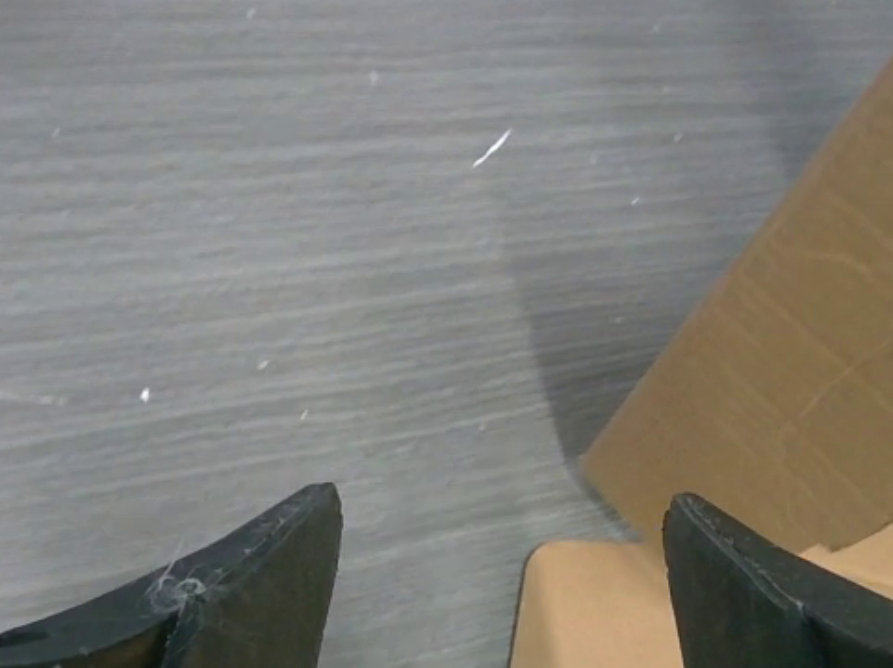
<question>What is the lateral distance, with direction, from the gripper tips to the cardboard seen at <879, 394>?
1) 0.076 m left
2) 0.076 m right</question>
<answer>2</answer>
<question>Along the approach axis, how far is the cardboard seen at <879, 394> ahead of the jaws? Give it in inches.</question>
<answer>0.5 in</answer>
